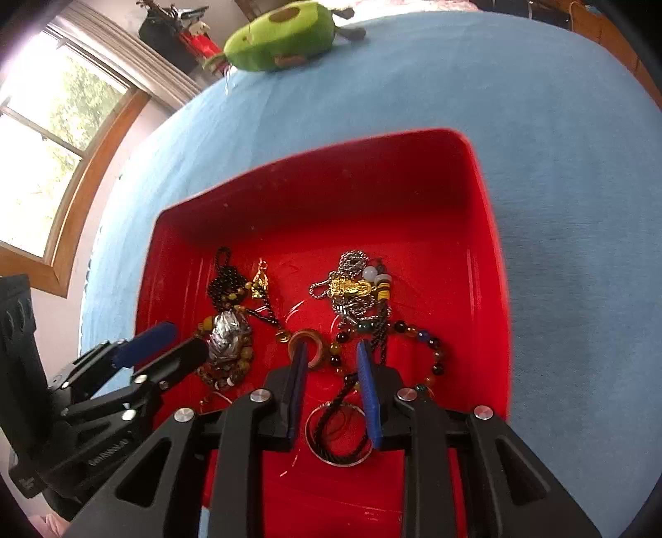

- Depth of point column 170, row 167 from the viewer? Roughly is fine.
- By my estimate, point column 170, row 167 is 350 millimetres from the camera.
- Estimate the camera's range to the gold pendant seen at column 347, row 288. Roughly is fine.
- The distance between the lens and the gold pendant seen at column 347, row 288 is 160 millimetres.
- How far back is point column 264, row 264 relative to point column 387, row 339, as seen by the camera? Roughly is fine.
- Relative to point column 387, row 339, point column 264, row 264 is further back by 51 millimetres.
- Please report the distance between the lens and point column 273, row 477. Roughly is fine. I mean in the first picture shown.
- Seen from the camera, point column 273, row 477 lies at a depth of 157 millimetres.
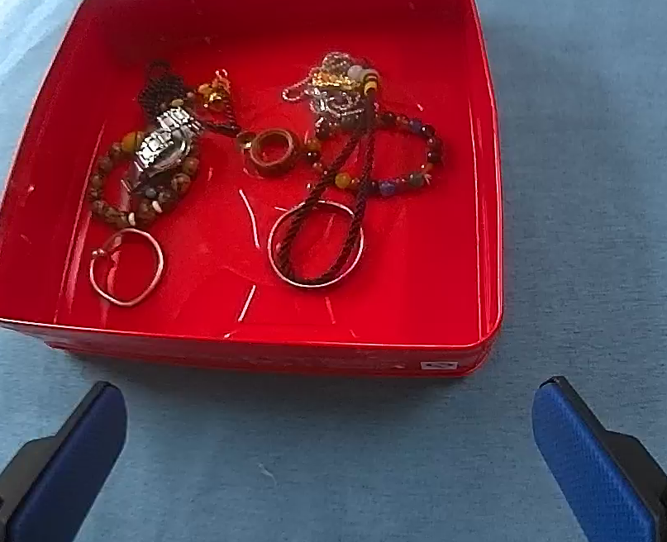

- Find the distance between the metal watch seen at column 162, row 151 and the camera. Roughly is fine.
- The camera is separated from the metal watch seen at column 162, row 151 by 273 millimetres.
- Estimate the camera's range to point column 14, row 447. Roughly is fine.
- The range from the camera to point column 14, row 447 is 258 millimetres.
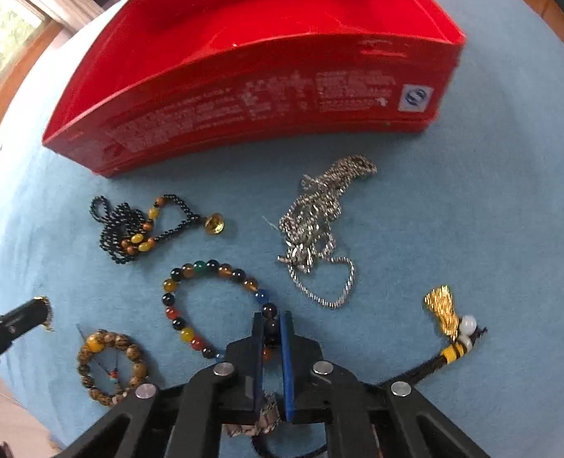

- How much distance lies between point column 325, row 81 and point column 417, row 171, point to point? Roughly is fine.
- Between point column 325, row 81 and point column 417, row 171, the distance is 69 millimetres.
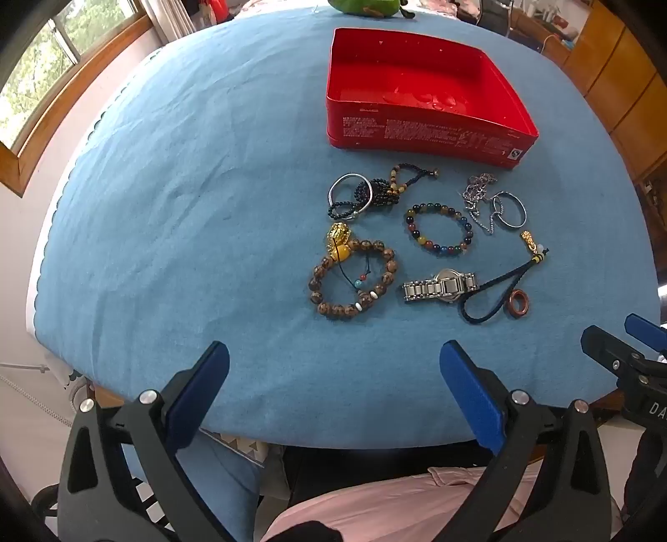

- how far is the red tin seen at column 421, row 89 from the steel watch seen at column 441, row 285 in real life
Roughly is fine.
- A string stretched from the steel watch seen at column 441, row 285 to the red tin seen at column 421, row 89 would measure 298 millimetres.
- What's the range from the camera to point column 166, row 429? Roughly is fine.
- The camera is separated from point column 166, row 429 by 55 millimetres.
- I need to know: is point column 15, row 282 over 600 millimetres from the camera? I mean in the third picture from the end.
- Nope.
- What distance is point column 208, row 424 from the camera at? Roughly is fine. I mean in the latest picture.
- Point column 208, row 424 has a depth from the camera of 200 millimetres.
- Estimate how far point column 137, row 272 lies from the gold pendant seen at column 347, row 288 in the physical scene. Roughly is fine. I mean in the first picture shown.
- The distance from the gold pendant seen at column 347, row 288 to point column 137, row 272 is 344 millimetres.
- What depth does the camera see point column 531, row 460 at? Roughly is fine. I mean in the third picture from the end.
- From where the picture was taken, point column 531, row 460 is about 208 millimetres away.
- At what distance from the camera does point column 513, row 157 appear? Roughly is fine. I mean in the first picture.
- Point column 513, row 157 sits 141 millimetres from the camera.
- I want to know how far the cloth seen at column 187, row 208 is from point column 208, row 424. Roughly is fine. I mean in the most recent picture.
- A straight line from the cloth seen at column 187, row 208 to point column 208, row 424 would be 236 millimetres long.
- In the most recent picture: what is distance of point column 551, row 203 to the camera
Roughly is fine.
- Point column 551, row 203 appears at a camera distance of 246 millimetres.
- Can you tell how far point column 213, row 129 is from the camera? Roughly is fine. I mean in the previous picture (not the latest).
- From the lens, point column 213, row 129 is about 127 millimetres away.
